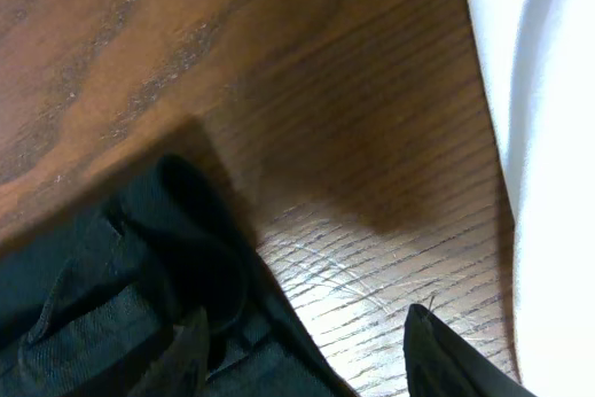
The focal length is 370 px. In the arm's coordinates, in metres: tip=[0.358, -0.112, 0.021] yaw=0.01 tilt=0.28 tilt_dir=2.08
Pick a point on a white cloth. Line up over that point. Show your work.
White cloth: at (577, 48)
Going straight down, the gripper lands at: (320, 283)
Gap right in the image ≈ 0.067 m
Gap up in the image ≈ 0.071 m
Image right, in the arm's axes = (cos(yaw), sin(yaw)) = (cos(0.01), sin(0.01)) = (1.000, 0.010)
Image up, in the arm's axes = (-sin(yaw), cos(yaw)) = (-0.010, 1.000)
Move = gap right · image right + gap up · image up = 0.067 · (1.000, 0.010) + 0.071 · (-0.010, 1.000) = (0.066, 0.072) m
Goal = tip + move = (0.358, -0.112) + (0.066, 0.072) = (0.424, -0.040) m
Length of the move = √(0.066² + 0.072²) = 0.098 m
Lined up already (within 0.02 m)? 0.098 ≥ 0.02, so no
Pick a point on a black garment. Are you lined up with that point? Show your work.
Black garment: at (133, 312)
Going straight down, the gripper lands at: (320, 283)
Gap right in the image ≈ -0.059 m
Gap up in the image ≈ -0.007 m
Image right, in the arm's axes = (cos(yaw), sin(yaw)) = (cos(0.01), sin(0.01)) = (1.000, 0.010)
Image up, in the arm's axes = (-sin(yaw), cos(yaw)) = (-0.010, 1.000)
Move = gap right · image right + gap up · image up = -0.059 · (1.000, 0.010) + (-0.007) · (-0.010, 1.000) = (-0.059, -0.008) m
Goal = tip + move = (0.358, -0.112) + (-0.059, -0.008) = (0.299, -0.120) m
Length of the move = √((-0.059)² + (-0.008)²) = 0.060 m
Lined up (within 0.02 m)? 0.060 ≥ 0.02, so no
